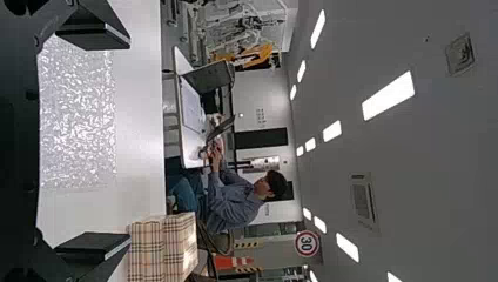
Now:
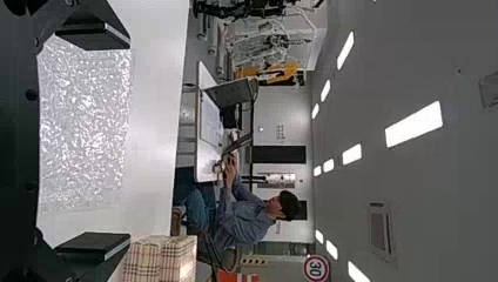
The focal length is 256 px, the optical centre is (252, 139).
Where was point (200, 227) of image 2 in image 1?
hidden
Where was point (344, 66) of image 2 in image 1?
[318, 45]
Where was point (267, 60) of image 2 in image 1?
[240, 44]
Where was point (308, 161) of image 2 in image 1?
[290, 142]
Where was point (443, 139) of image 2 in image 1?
[416, 107]
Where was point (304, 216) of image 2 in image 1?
[291, 196]
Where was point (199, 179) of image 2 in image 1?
[186, 165]
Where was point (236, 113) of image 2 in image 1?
[216, 98]
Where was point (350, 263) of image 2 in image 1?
[338, 235]
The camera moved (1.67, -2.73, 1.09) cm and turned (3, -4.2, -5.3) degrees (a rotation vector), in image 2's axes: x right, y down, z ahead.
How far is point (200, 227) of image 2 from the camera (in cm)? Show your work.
Match in image 1: hidden, so can't triangulate
Depth ≈ 173.3 cm
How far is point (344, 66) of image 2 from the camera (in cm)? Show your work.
Match in image 1: (318, 45)
Lens distortion: small
Corrected for the turn = (318, 45) rotated by (-3, 4.2, 5.3) degrees = (345, 65)
Parallax in x = 345 − 344 = 1 px, too small to triangulate
Depth ≈ 563.1 cm
